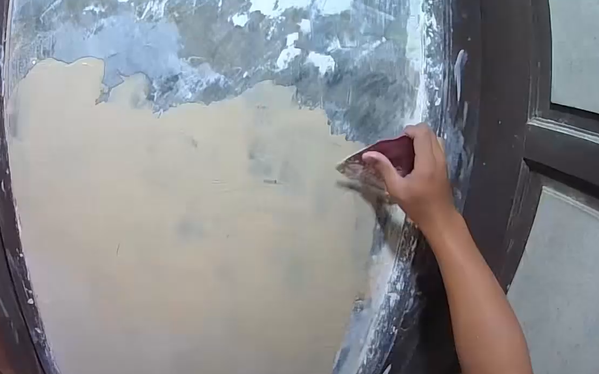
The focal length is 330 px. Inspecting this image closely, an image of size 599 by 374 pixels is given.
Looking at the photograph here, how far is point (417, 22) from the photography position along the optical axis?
1.437 feet

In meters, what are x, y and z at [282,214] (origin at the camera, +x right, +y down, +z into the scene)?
(-0.023, 0.038, 0.456)

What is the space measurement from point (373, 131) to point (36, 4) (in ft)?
1.589

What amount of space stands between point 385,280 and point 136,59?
0.508 metres

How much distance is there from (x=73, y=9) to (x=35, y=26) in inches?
2.15

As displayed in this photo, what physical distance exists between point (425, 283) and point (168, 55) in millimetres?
517

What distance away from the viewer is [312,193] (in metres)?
0.462

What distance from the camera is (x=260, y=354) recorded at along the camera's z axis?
0.522 metres

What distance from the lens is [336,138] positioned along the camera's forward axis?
445 millimetres

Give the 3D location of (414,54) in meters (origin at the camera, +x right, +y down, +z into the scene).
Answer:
(0.181, -0.192, 0.451)

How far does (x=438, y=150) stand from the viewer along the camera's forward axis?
0.386m

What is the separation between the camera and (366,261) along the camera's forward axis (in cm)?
52.6

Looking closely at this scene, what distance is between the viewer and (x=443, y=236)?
383mm

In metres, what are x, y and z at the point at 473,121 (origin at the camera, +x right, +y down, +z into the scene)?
(0.277, -0.096, 0.459)

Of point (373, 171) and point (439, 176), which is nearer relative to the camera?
point (439, 176)

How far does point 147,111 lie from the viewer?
0.357 metres

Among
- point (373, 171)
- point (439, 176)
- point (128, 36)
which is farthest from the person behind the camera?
point (373, 171)

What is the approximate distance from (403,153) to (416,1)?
242 millimetres

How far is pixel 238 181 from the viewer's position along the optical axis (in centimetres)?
42.2

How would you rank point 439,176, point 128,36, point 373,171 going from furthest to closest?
point 373,171
point 439,176
point 128,36

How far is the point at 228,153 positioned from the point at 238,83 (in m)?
0.088

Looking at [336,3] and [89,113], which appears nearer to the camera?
[89,113]

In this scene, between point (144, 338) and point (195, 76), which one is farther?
point (144, 338)
